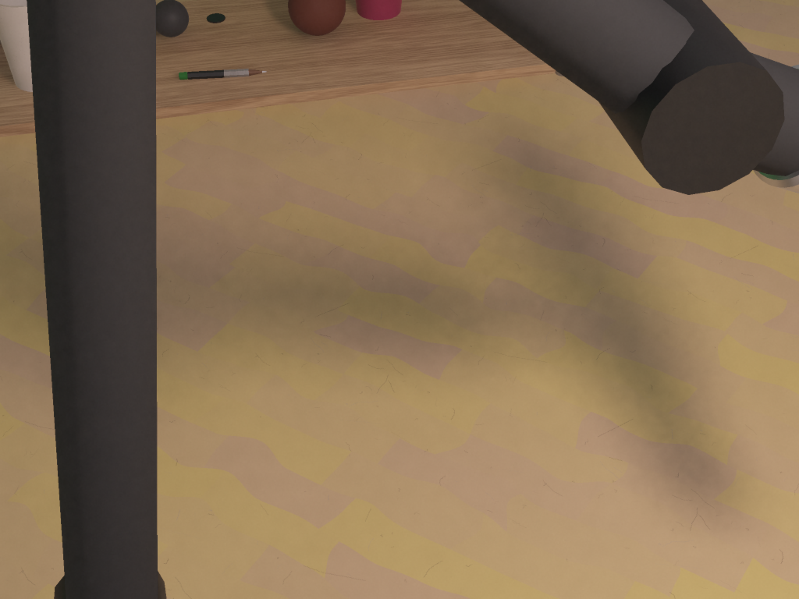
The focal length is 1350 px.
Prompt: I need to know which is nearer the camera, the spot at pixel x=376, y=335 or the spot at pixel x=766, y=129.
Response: The spot at pixel x=766, y=129.

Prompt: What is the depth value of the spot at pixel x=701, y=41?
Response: 0.565 m.

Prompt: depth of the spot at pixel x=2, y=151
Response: 1.400 m.

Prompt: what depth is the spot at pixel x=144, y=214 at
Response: 0.580 m.

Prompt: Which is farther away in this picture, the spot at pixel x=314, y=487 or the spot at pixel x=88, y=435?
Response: The spot at pixel x=314, y=487.

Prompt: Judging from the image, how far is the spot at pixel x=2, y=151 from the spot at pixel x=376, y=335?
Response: 0.491 m.

